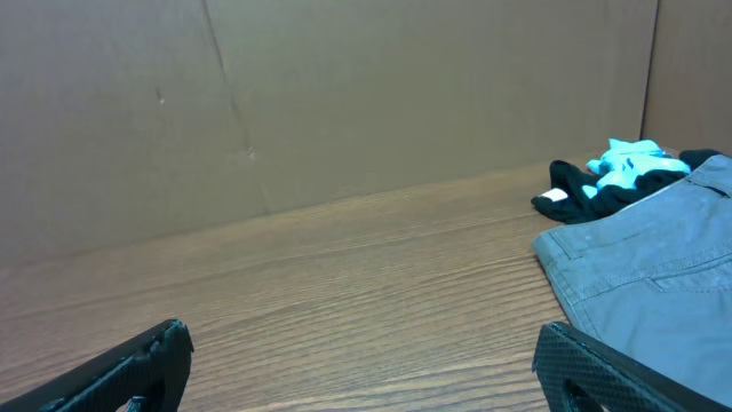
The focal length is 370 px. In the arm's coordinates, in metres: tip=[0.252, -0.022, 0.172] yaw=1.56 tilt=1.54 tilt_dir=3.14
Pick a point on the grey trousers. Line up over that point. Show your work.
Grey trousers: pixel (636, 263)
Going straight down, the gripper lands: below the picture
Error right in the picture ~ 0.217 m
Error up in the picture ~ 0.200 m
Picture right, in the arm's axes = (cos(yaw), sin(yaw)) = (cos(1.56), sin(1.56)) = (0.011, 1.000)
Picture up, in the arm's axes = (-sin(yaw), cos(yaw)) = (-1.000, 0.011)
Move = error right * picture right + error up * picture up = 0.217 * (0.011, 1.000) + 0.200 * (-1.000, 0.011) = (-0.198, 0.219) m
Target = tip + move = (0.252, -0.022) + (-0.198, 0.219) = (0.054, 0.197) m
Length of the move = sqrt((-0.198)**2 + 0.219**2) = 0.295 m
Lined up before the move (within 0.02 m)? 0.295 >= 0.02, so no
